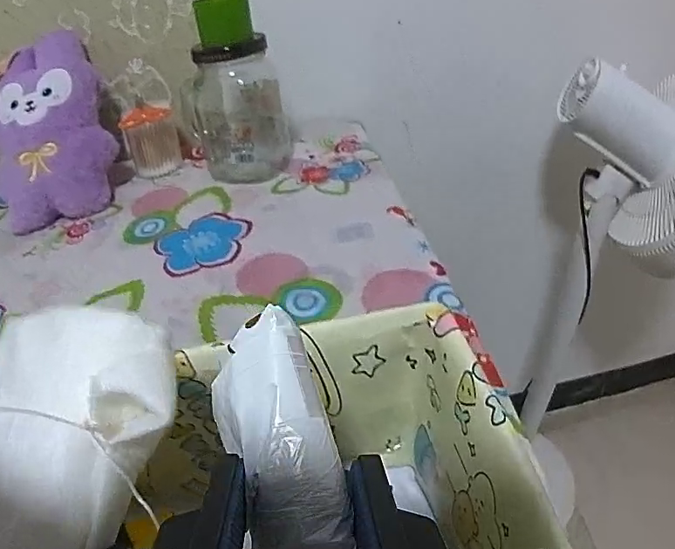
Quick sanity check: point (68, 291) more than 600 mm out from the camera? no
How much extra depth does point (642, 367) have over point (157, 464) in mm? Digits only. 909
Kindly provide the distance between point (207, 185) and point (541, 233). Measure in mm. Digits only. 529
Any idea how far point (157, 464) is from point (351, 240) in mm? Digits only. 255
